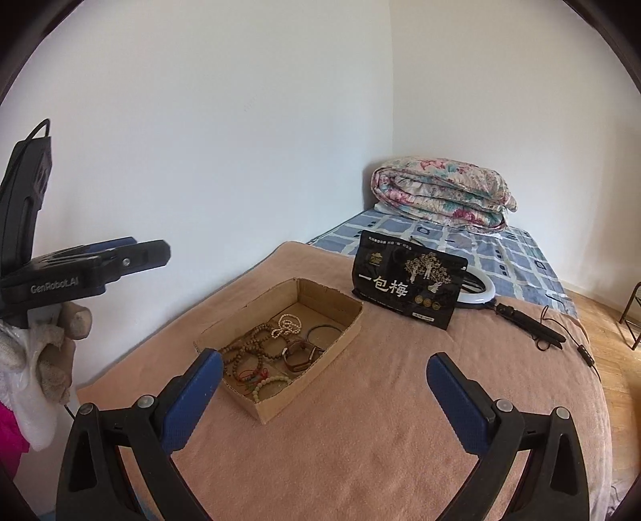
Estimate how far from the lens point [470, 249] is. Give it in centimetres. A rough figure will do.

Close to 85 cm.

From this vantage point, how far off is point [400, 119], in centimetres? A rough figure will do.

Depth: 131 cm.

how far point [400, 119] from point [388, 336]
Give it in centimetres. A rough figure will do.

That's roughly 150 cm.

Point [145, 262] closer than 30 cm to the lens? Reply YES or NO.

YES

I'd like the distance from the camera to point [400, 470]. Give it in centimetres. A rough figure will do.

22 cm, roughly.

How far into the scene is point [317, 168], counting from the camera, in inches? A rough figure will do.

Its depth is about 32 in.

